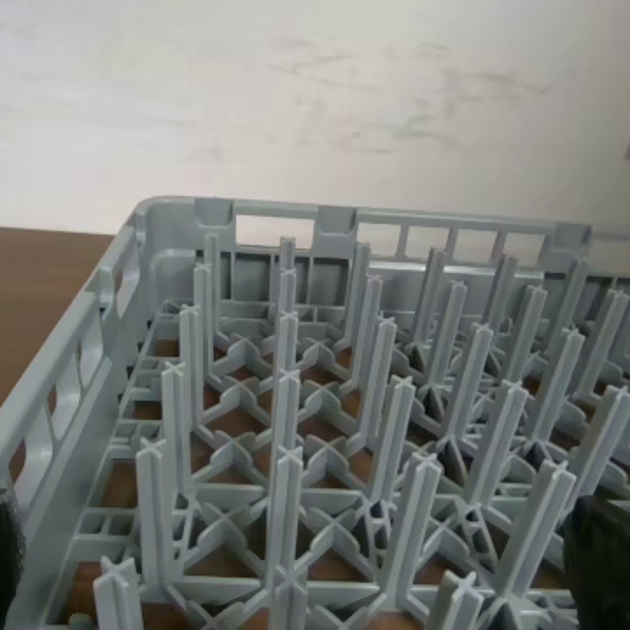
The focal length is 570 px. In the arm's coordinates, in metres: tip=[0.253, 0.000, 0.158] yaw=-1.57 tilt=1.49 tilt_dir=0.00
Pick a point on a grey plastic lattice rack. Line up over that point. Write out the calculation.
Grey plastic lattice rack: at (559, 392)
Spot straight below the gripper: below the image
Gap right in the image: about 0.169 m
Gap up in the image: about 0.212 m
Image right, in the arm's axes = (cos(yaw), sin(yaw)) = (cos(-1.57), sin(-1.57)) = (0.001, -1.000)
Image up, in the arm's axes = (-sin(yaw), cos(yaw)) = (1.000, 0.001)
Move = gap right * image right + gap up * image up = 0.169 * (0.001, -1.000) + 0.212 * (1.000, 0.001) = (0.212, -0.169) m
New position = tip + move = (0.253, 0.000) + (0.212, -0.169) = (0.465, -0.169) m
Distance to move = sqrt(0.212^2 + (-0.169)^2) = 0.271 m
Lined up before the move (within 0.02 m)? 0.271 >= 0.02, so no
